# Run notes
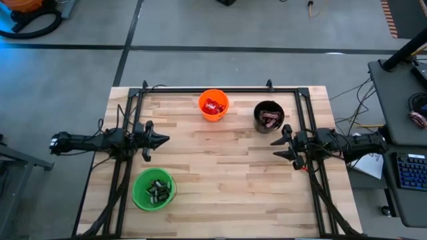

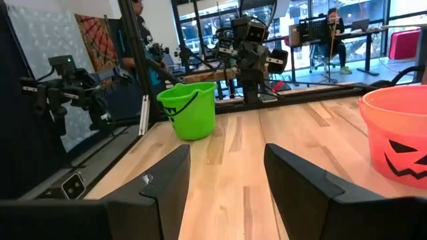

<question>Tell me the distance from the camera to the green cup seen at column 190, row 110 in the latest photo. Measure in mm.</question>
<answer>539 millimetres</answer>
